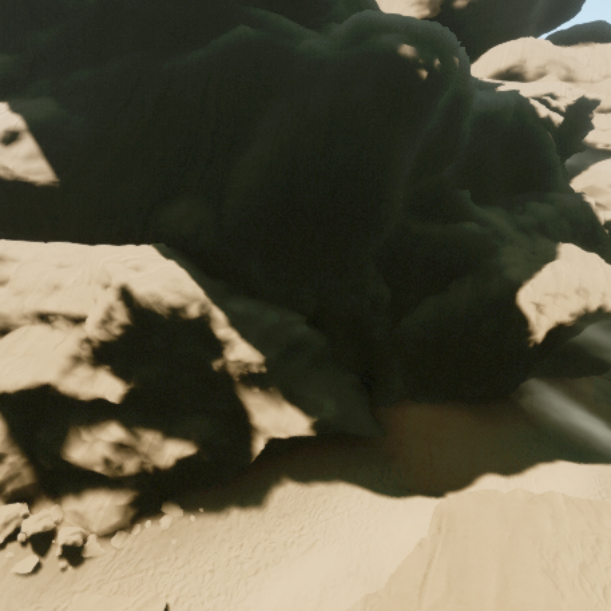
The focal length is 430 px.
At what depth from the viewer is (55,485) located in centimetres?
2223

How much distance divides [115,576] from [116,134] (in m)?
30.2

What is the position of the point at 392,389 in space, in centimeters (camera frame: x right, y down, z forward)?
(652, 626, 3198)

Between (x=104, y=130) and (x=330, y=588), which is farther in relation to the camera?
(x=104, y=130)

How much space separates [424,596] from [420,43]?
34371 millimetres

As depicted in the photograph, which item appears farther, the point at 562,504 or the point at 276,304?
the point at 276,304

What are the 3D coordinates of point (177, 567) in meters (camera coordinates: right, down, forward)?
(-6.28, 12.83, 21.38)

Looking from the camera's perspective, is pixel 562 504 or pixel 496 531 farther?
pixel 562 504

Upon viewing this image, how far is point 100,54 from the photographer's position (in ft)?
121

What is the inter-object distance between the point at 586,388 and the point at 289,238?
26347 mm

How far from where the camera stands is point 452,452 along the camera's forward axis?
28.6 metres

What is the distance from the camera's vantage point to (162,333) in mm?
25089

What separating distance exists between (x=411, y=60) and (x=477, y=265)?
1571 cm

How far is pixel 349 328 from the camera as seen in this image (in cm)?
3478

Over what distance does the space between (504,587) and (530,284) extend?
23260mm

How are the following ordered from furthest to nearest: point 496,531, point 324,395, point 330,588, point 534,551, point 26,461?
point 324,395, point 26,461, point 330,588, point 496,531, point 534,551

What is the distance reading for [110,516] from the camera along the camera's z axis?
2180cm

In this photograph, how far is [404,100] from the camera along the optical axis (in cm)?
2986

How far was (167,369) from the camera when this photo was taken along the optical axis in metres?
25.0

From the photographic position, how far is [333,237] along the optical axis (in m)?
33.6

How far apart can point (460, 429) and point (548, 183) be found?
30501 mm

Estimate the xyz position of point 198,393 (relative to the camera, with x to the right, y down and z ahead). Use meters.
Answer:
(-6.34, 5.21, 25.66)

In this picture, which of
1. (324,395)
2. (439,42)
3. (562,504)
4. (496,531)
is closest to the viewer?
(496,531)
